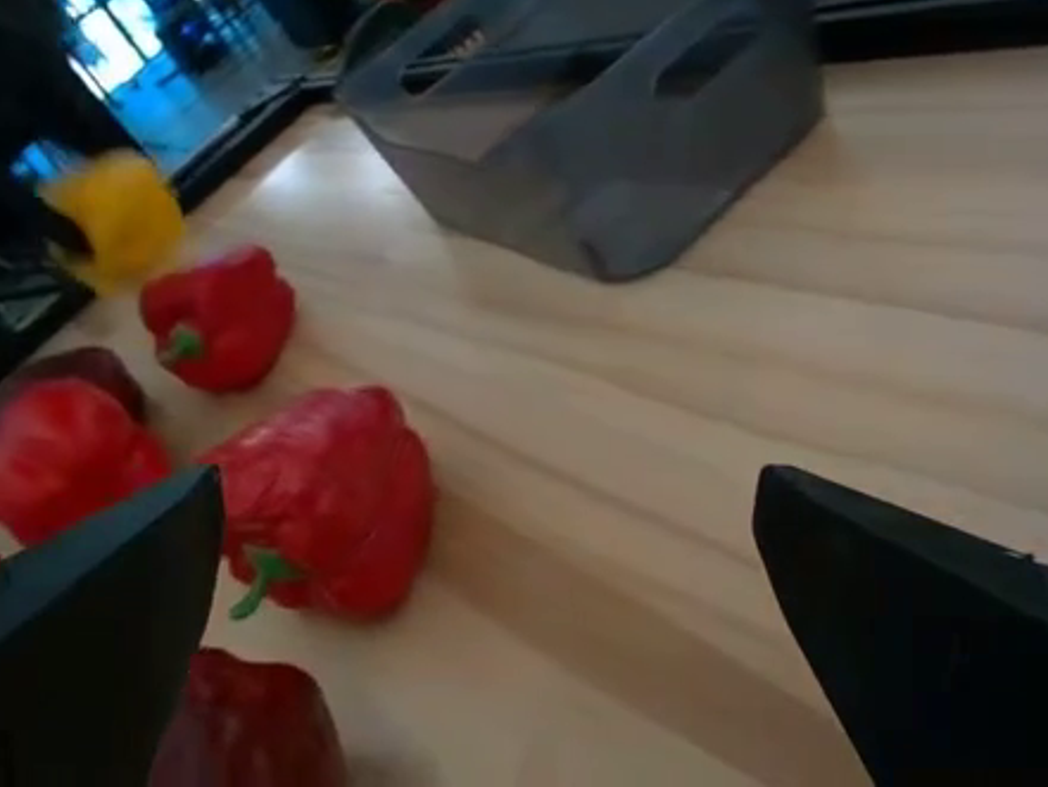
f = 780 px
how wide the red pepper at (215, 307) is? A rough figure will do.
3 inches
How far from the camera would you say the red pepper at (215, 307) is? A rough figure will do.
15 inches
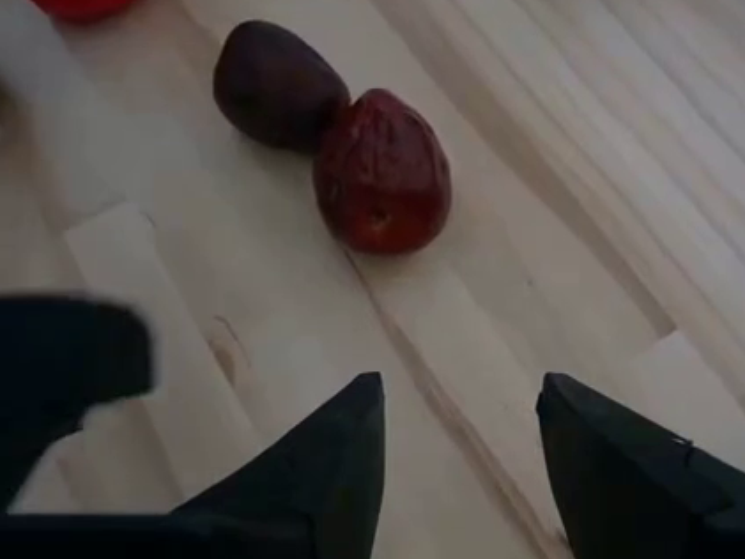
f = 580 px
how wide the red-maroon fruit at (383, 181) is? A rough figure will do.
3 inches
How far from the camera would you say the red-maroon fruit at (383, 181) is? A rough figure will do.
11 inches
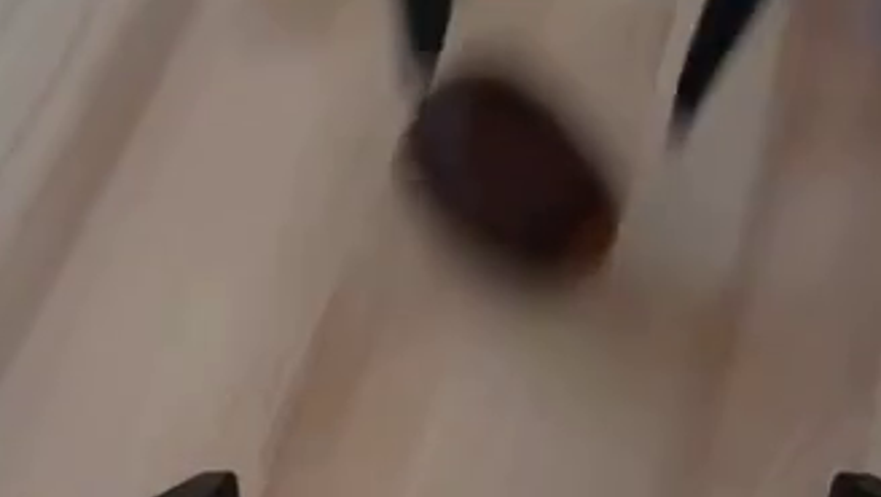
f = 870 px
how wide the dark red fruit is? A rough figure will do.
2 inches
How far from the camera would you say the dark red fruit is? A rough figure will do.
11 inches
